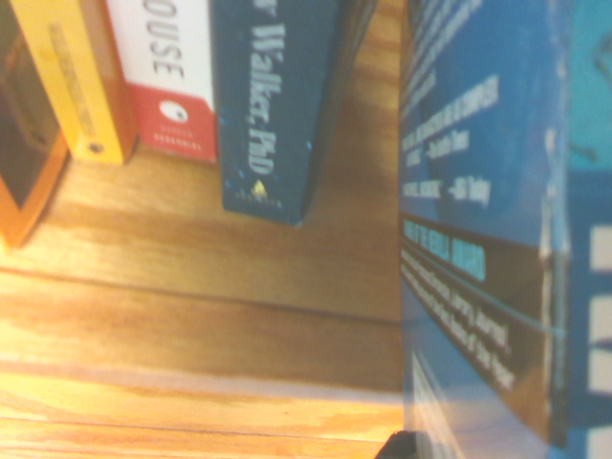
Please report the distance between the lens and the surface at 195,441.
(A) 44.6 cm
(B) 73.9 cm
(A)
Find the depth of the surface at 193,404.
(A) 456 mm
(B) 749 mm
(A)
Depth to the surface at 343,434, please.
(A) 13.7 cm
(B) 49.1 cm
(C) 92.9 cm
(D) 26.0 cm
(B)
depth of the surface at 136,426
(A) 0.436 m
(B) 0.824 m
(A)
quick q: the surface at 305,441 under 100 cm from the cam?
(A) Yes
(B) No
(A)
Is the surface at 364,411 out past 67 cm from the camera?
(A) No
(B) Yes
(A)
